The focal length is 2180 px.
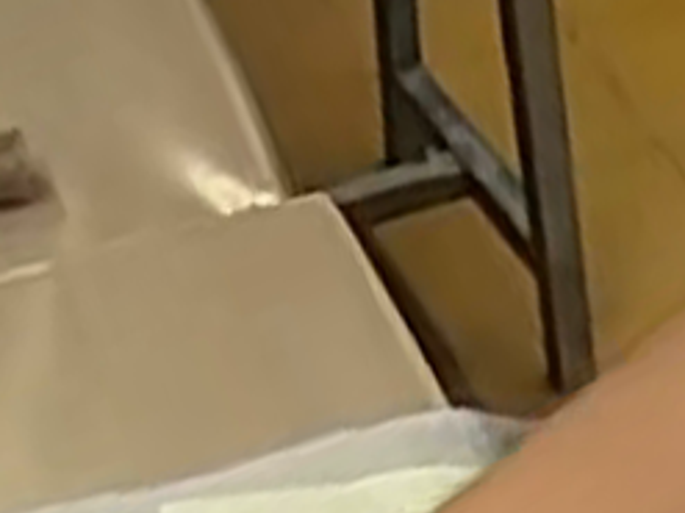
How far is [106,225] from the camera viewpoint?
0.650 m

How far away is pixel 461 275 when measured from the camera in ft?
5.466

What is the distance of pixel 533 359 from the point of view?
5.514 ft

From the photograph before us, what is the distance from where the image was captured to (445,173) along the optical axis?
5.518ft

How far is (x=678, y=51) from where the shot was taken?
1.927 metres

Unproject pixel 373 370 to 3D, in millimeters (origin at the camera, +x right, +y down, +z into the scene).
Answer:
(9, 32, 618)

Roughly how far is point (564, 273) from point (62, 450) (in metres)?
1.102

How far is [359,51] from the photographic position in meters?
1.967

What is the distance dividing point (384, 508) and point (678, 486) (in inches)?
6.29

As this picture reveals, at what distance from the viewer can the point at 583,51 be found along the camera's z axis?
1.859m

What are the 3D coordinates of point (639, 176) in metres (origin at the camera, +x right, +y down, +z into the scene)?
(0.251, -0.068, 1.837)

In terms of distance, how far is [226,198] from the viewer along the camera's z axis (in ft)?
2.171

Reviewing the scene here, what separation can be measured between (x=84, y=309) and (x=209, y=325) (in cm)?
3.6

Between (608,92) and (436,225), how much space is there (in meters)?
0.261

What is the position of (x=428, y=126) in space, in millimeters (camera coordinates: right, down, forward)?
(73, -111, 1850)

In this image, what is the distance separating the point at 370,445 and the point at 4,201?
16.2 centimetres

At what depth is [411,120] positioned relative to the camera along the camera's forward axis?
1846 mm
